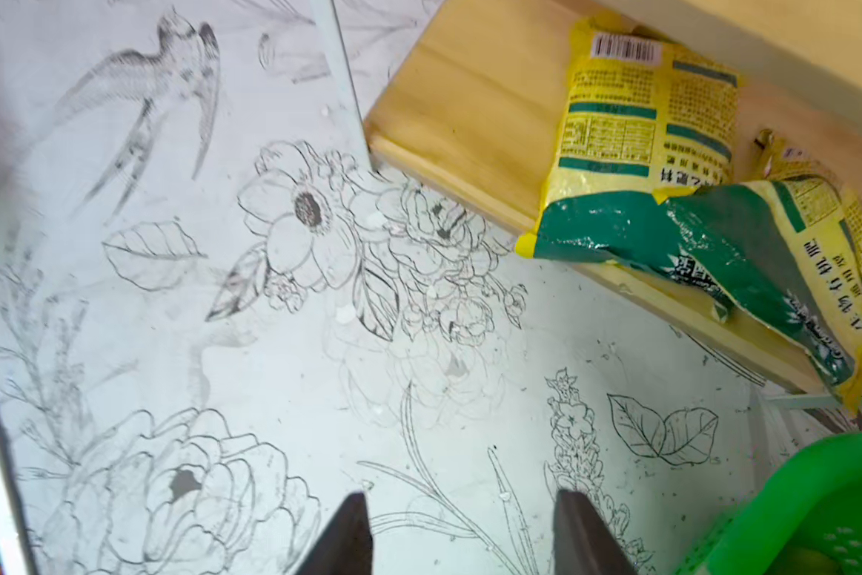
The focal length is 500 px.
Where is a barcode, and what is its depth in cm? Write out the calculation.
Location: (624, 47)
Edge pixels: (592, 44), (661, 53)
Size in pixels = √((661 - 592)² + (53 - 44)²) = 70 px
Physical size ≈ 3.9 cm
Distance from the camera = focal length × physical size / size in pixels = 500 × 3.9 / 70 = 27.9 cm
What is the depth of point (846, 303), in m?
0.24
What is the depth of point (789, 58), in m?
0.12
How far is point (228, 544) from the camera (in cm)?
25.8
